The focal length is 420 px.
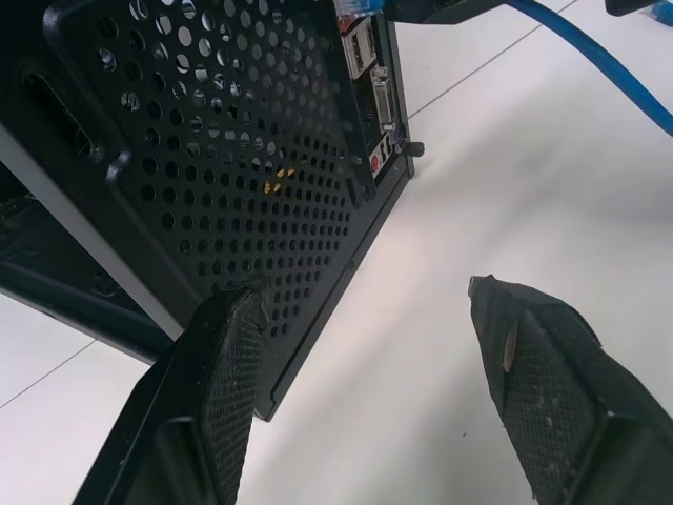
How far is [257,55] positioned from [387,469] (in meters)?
0.158

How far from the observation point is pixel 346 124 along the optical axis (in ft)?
0.641

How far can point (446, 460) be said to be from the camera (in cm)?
15.5

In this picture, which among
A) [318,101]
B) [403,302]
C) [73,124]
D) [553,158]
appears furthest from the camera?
[553,158]

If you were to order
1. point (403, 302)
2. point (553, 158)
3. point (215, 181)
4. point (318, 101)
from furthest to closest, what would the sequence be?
point (553, 158)
point (403, 302)
point (318, 101)
point (215, 181)

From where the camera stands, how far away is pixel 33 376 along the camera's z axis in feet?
0.793

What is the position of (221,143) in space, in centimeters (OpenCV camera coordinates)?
(-3.6, -3.5, 13.0)

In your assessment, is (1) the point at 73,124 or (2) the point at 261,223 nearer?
(1) the point at 73,124

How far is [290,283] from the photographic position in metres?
0.175

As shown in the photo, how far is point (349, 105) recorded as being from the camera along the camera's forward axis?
0.624ft

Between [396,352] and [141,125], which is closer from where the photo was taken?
[141,125]

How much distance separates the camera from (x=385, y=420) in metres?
0.173

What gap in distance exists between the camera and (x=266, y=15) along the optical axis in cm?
13.6

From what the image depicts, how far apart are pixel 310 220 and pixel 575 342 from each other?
0.427ft

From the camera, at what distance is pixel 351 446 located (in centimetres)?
16.9

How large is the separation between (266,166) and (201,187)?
0.111 feet

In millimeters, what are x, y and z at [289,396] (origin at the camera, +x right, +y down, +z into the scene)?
(-22, 66, 193)

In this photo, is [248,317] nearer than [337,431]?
Yes

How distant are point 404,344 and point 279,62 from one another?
13.3 centimetres

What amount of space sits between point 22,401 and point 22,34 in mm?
228

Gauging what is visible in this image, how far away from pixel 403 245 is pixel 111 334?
17.6 cm

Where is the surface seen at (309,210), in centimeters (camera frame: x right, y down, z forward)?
(-1.2, -1.9, 18.2)

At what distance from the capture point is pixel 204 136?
0.406 feet
